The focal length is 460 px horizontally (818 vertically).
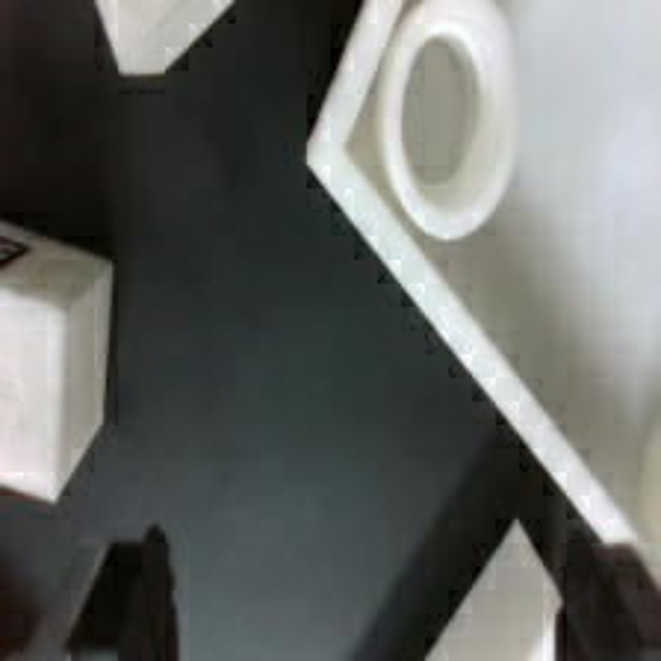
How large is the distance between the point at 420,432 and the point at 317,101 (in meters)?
0.07

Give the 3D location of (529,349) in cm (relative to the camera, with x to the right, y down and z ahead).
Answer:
(6.3, 0.4, 15.1)

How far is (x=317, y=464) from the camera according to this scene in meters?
0.15

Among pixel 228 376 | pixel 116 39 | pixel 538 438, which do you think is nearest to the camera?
pixel 116 39

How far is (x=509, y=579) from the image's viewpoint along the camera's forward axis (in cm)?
16.0

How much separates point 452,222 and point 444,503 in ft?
0.23

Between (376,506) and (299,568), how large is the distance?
0.03 metres

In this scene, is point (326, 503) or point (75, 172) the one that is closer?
point (75, 172)

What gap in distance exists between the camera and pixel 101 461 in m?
0.15

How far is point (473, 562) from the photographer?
164mm

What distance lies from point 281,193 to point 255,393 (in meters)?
0.04

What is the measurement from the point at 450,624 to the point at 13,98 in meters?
0.17

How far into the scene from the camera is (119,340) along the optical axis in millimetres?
145

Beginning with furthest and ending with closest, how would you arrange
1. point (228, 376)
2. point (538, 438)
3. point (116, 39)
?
point (228, 376)
point (538, 438)
point (116, 39)

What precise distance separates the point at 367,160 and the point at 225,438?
0.07 m

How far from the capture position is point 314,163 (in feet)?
0.36

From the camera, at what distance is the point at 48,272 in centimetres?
12.4

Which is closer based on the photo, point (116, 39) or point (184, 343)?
point (116, 39)

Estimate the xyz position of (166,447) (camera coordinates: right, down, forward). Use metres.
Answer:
(-0.055, 0.022, 0.151)

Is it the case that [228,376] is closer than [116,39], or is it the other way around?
[116,39]

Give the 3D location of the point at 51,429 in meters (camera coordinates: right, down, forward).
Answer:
(-0.071, 0.015, 0.117)

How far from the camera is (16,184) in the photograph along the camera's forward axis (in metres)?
0.14

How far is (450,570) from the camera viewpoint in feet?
0.54
